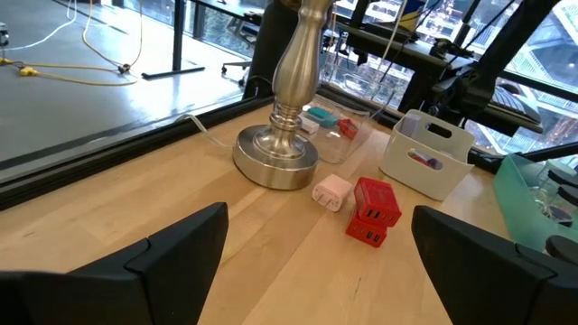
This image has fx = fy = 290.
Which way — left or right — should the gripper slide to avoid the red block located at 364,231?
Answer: Left.
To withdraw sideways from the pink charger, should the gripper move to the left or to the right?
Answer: Left.
